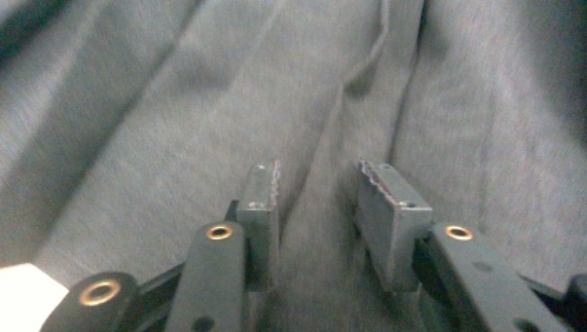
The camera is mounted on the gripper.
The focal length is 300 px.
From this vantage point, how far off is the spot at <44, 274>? 10.5 cm
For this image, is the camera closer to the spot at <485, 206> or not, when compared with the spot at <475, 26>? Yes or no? yes
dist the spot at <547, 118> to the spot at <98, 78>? 19.7 cm
